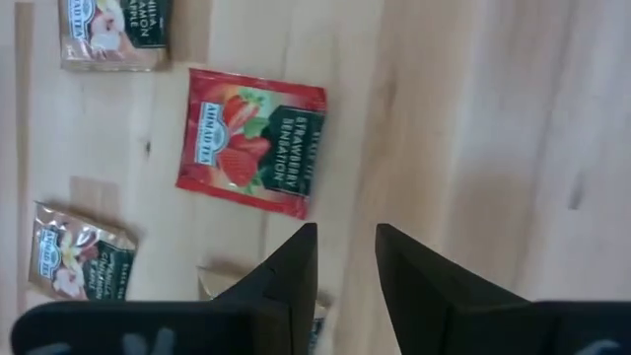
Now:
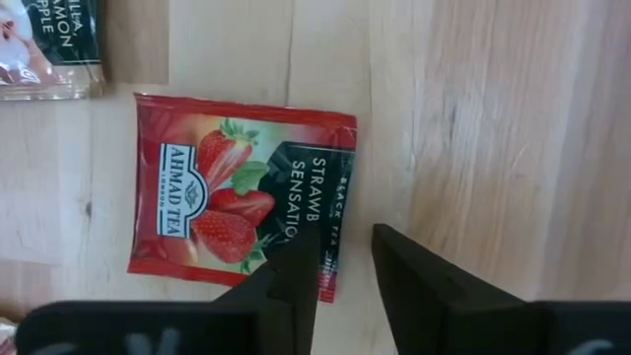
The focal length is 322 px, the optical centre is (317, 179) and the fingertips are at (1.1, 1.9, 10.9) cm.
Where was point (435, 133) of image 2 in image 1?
[379, 103]
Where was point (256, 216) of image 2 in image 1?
[258, 154]
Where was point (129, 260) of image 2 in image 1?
[176, 179]
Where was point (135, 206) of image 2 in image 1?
[183, 142]
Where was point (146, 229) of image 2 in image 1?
[188, 158]
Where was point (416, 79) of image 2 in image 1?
[370, 63]
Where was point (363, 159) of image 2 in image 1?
[330, 119]
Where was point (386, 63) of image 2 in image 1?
[349, 55]
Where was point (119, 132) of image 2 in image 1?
[174, 94]
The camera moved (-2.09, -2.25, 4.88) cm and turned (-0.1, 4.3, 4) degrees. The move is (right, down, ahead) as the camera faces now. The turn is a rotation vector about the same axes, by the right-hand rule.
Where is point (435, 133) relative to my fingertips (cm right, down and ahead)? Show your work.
Same point in image 1: (379, 103)
Lens distortion: small
Without the rotation = (379, 103) rotated by (0.1, -4.3, -4) degrees = (349, 100)
Disparity in x = 349 − 435 = -86 px
Pixels from centre = 349 − 317 = 32 px
Depth = (focal length × move right − pixels from centre × move ahead) / disparity = (322 × (-2.09) − 32 × 4.88) / (-86) = (-672.98 − 156.16) / (-86) = -829.14 / (-86) = 9.6 cm
Right of the camera = (x − centre x) × depth / focal length = (435 − 317) × 9.6 / 322 = 3.5 cm
Down from the camera = (y − centre y) × depth / focal length = (133 − 179) × 9.6 / 322 = -1.4 cm
From the fingertips = (right, down, depth) − fingertips = (3.5, -1.4, 9.6) − (1.1, 1.9, 10.9) = (2.4, -3.3, -1.3) cm
Between the fingers? no
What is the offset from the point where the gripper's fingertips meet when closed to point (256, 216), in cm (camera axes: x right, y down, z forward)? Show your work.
Same point in image 1: (258, 154)
Lens distortion: small
Without the rotation = (258, 154) rotated by (0.1, -4.3, -4) degrees = (231, 158)
Disparity in y = 158 − 216 = -58 px
Pixels from centre = 158 − 179 = -21 px
Depth = (focal length × move down − pixels from centre × move ahead) / disparity = (322 × (-2.25) − (-21) × 4.88) / (-58) = (-724.5 − (-102.48)) / (-58) = -622.02 / (-58) = 10.7 cm
Right of the camera = (x − centre x) × depth / focal length = (256 − 317) × 10.7 / 322 = -2.0 cm
Down from the camera = (y − centre y) × depth / focal length = (216 − 179) × 10.7 / 322 = 1.2 cm
From the fingertips = (right, down, depth) − fingertips = (-2.0, 1.2, 10.7) − (1.1, 1.9, 10.9) = (-3.1, -0.7, -0.2) cm
Between the fingers? maybe
